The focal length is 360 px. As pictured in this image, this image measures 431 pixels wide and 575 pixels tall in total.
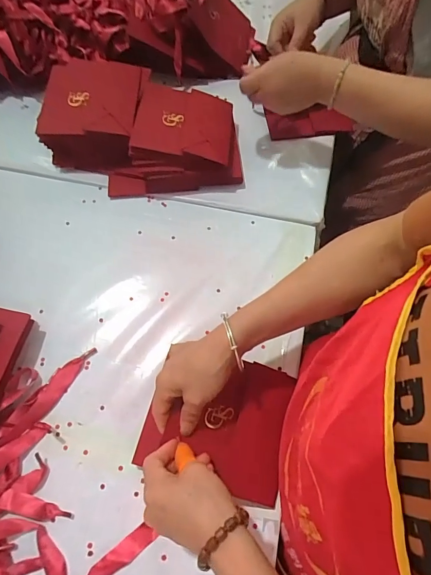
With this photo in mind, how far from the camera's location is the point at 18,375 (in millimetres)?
443

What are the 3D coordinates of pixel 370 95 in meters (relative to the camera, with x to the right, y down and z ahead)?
(0.193, -0.239, 0.450)

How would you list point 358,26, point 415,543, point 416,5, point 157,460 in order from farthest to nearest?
point 358,26 → point 416,5 → point 157,460 → point 415,543

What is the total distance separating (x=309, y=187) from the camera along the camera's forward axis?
1.827ft

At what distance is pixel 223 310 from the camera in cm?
48.5

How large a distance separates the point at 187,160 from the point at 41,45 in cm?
35.1

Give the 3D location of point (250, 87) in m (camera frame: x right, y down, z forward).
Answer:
(0.047, -0.270, 0.487)

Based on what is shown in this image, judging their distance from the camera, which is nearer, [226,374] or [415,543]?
[415,543]

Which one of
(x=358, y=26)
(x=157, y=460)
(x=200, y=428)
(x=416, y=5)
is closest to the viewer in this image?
(x=157, y=460)

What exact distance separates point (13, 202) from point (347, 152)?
0.577 m

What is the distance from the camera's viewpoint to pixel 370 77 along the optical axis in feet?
1.442

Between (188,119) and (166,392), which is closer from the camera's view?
(166,392)

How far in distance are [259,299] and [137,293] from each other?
0.685ft

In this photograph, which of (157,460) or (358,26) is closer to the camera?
(157,460)

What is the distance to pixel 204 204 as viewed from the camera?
0.554m

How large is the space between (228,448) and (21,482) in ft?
0.769

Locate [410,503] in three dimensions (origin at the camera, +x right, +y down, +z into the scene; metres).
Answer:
(0.081, 0.090, 0.150)

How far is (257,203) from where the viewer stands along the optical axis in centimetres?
54.7

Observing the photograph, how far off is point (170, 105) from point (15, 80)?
298 millimetres

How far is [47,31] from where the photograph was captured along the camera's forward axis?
23.86 inches

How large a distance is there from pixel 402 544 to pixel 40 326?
1.485ft

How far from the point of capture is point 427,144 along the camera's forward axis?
0.472 metres

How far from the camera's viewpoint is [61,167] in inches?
22.51
